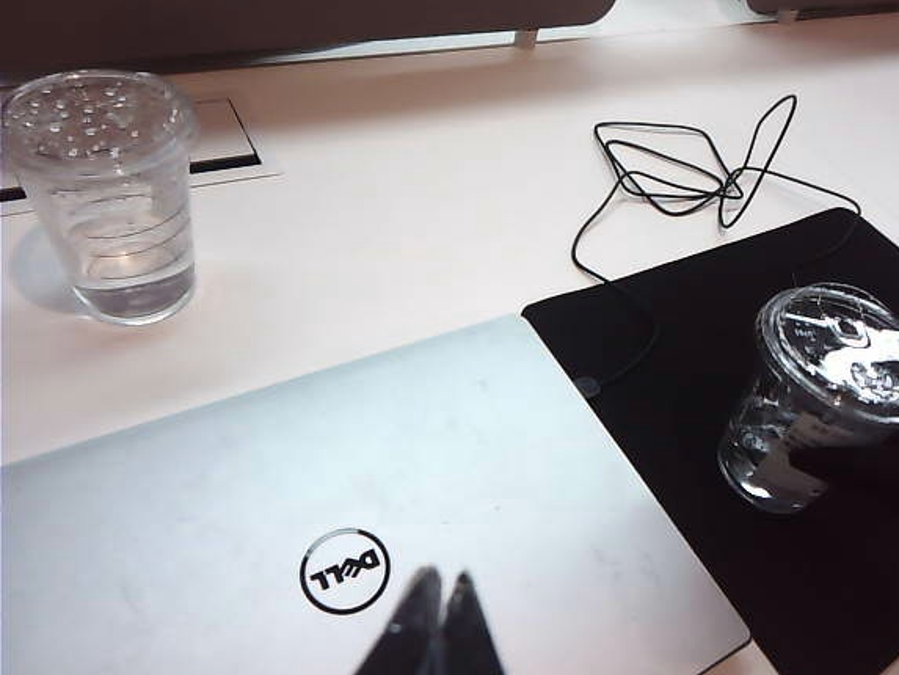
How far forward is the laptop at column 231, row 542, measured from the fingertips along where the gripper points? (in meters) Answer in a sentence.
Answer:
Only counting the approach direction, the laptop at column 231, row 542 is forward of the fingertip plane by 0.174 m.
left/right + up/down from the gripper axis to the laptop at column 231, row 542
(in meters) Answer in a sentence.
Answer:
The sideways and vertical offset from the gripper's axis to the laptop at column 231, row 542 is 0.125 m to the left and 0.175 m down.
